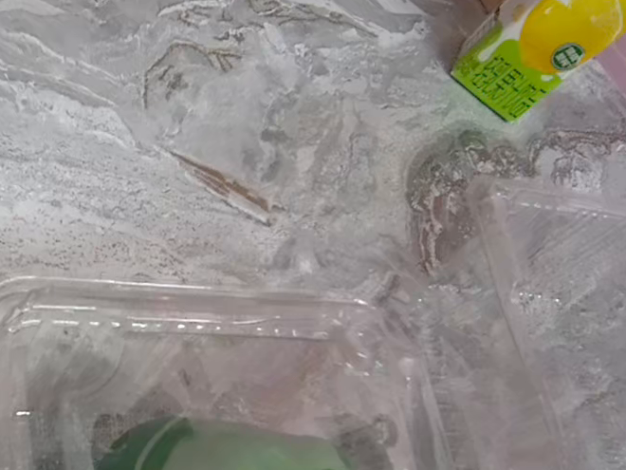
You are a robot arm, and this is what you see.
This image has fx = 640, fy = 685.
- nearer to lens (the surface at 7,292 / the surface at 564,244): the surface at 7,292
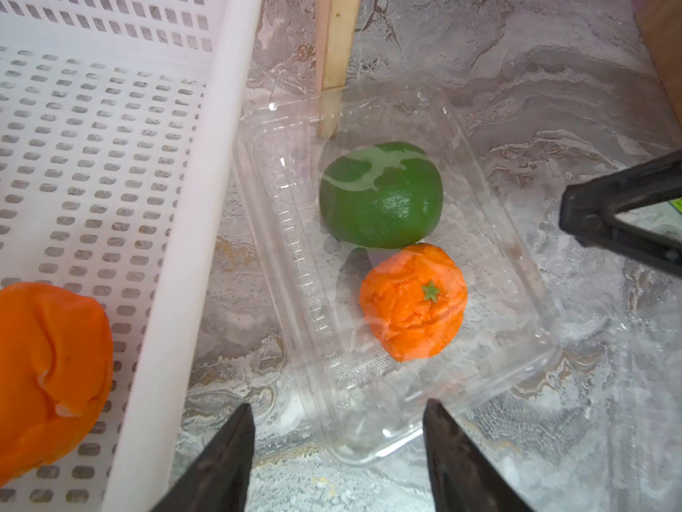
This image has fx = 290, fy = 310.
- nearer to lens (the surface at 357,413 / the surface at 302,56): the surface at 357,413
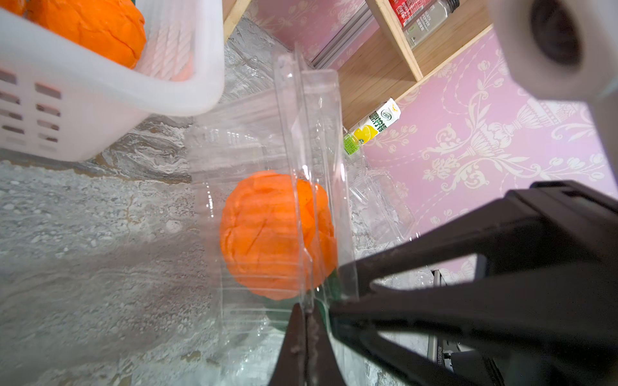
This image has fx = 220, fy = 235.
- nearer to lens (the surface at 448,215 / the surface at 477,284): the surface at 477,284
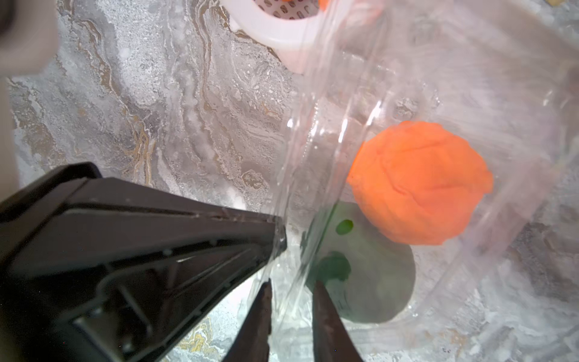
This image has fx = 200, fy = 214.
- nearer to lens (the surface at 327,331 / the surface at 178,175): the surface at 327,331
